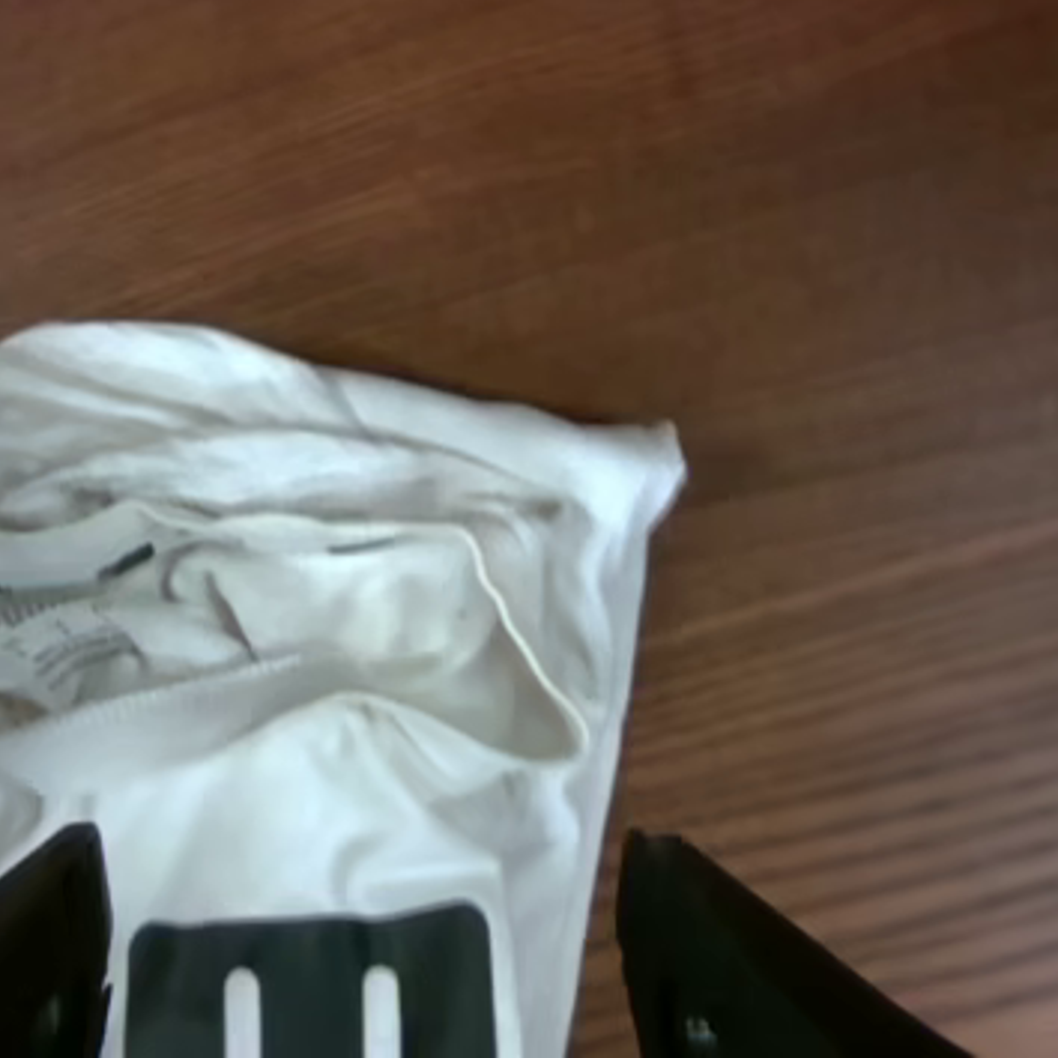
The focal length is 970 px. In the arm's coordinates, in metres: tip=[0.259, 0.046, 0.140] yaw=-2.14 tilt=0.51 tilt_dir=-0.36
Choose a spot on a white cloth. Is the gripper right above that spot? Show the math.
White cloth: pixel (264, 569)
Spot straight below the gripper: (449, 719)
Offset right in the image: about -0.041 m
Offset up in the image: about 0.032 m
Image right, in the arm's axes = (cos(yaw), sin(yaw)) = (cos(-2.14), sin(-2.14)) = (-0.539, -0.842)
Image up, in the arm's axes = (-sin(yaw), cos(yaw)) = (0.842, -0.539)
Move = offset right * image right + offset up * image up = -0.041 * (-0.539, -0.842) + 0.032 * (0.842, -0.539) = (0.049, 0.017) m
Target = tip + move = (0.259, 0.046) + (0.049, 0.017) = (0.308, 0.063) m
Length of the move = sqrt(0.049^2 + 0.017^2) = 0.052 m
Lined up (within 0.02 m)? 0.052 >= 0.02, so no
